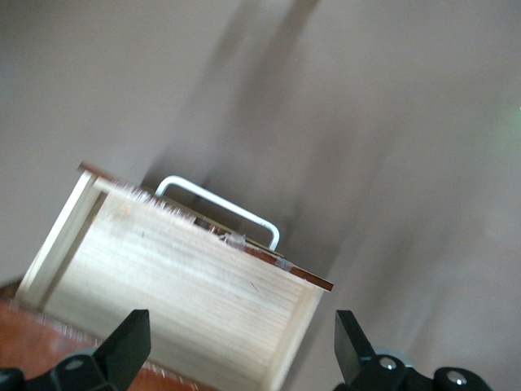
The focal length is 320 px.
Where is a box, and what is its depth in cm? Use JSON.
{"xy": [232, 307], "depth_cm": 43.4}
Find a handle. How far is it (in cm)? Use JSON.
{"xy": [272, 227], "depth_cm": 54.6}
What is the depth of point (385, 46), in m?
0.580
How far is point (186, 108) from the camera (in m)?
0.541
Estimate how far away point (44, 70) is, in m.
0.518
